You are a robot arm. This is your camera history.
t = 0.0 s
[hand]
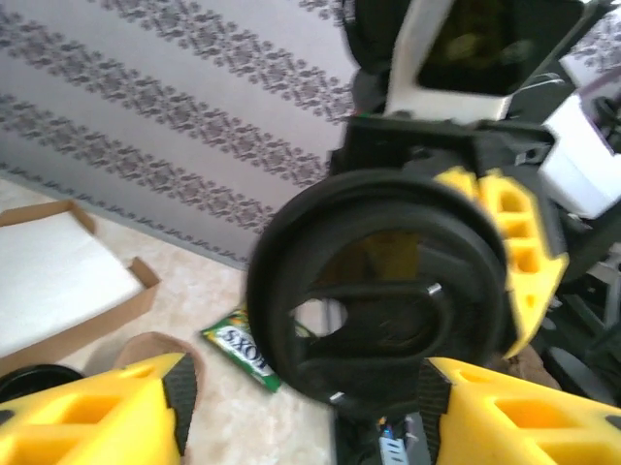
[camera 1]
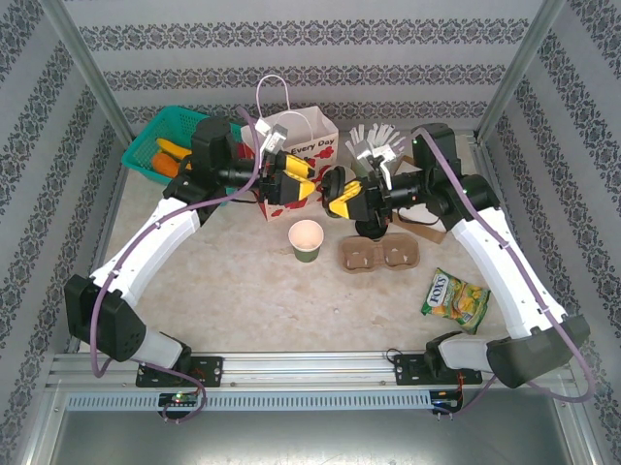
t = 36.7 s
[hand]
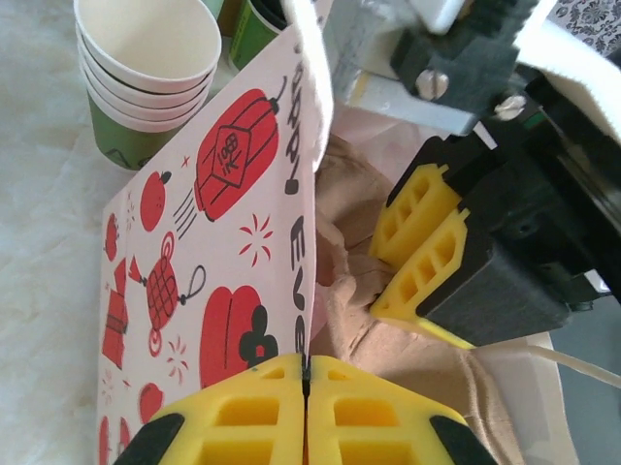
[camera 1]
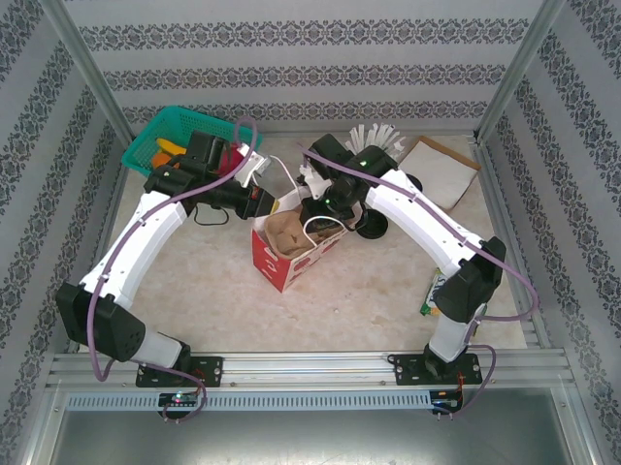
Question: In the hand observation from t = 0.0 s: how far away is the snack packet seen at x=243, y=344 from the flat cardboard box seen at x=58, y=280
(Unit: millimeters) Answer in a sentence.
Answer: The snack packet seen at x=243, y=344 lies at a distance from the flat cardboard box seen at x=58, y=280 of about 256 mm.

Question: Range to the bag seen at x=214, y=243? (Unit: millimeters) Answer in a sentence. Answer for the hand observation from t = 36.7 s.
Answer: The scene depth at the bag seen at x=214, y=243 is 142 mm.

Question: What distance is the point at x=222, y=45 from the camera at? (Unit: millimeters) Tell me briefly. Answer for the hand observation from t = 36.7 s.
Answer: The point at x=222, y=45 sits 455 mm from the camera.

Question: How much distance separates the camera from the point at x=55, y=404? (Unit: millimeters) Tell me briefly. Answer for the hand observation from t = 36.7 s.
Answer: The point at x=55, y=404 sits 281 mm from the camera.

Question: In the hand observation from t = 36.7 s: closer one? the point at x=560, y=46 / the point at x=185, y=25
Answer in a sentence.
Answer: Checking the point at x=560, y=46 against the point at x=185, y=25, the one with less depth is the point at x=560, y=46.

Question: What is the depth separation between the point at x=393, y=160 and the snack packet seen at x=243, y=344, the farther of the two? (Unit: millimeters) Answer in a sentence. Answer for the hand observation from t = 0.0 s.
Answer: The depth offset of the snack packet seen at x=243, y=344 relative to the point at x=393, y=160 is 383 mm.

